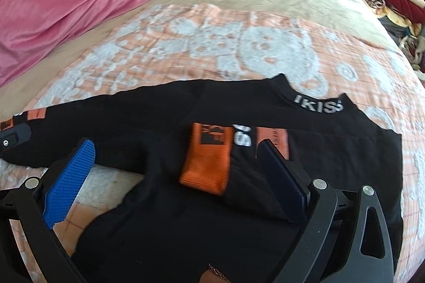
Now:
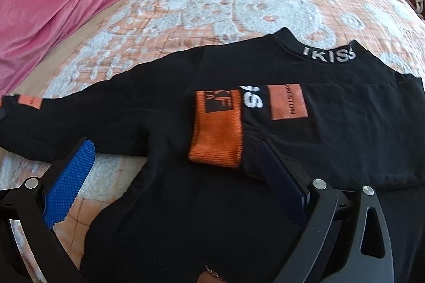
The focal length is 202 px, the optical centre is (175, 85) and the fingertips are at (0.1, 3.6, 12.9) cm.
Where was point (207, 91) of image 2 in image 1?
[203, 124]
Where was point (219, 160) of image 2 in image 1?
[206, 187]
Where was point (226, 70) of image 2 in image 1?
[223, 106]
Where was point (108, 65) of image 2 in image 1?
[112, 79]
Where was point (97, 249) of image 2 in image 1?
[88, 250]
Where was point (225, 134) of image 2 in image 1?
[214, 165]
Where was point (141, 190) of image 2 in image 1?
[134, 203]
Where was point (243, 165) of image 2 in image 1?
[226, 194]
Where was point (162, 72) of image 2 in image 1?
[163, 98]
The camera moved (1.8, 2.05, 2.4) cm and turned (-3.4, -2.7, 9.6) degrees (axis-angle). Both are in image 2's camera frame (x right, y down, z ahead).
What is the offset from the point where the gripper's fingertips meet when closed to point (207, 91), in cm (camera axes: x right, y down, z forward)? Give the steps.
Same point in image 1: (203, 124)
Lens distortion: too large to triangulate
Estimated depth: about 22.4 cm
Right of the camera = (x - centre x) * depth / focal length = (207 - 175) * 22.4 / 202 = 3.5 cm
Down from the camera = (y - centre y) * depth / focal length = (91 - 85) * 22.4 / 202 = 0.7 cm
From the fingertips = (right, down, depth) - fingertips = (3.5, 0.7, 22.4) - (0.1, 3.6, 12.9) = (3.4, -2.9, 9.5) cm
Between the fingers? no
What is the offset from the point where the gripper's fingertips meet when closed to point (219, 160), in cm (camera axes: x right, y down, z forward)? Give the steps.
Same point in image 1: (206, 187)
Lens distortion: too large to triangulate
Estimated depth: about 16.8 cm
Right of the camera: about 3.9 cm
Down from the camera: about 6.7 cm
From the fingertips = (right, down, depth) - fingertips = (3.9, 6.7, 16.8) - (0.1, 3.6, 12.9) = (3.8, 3.1, 3.9) cm
Between the fingers? no
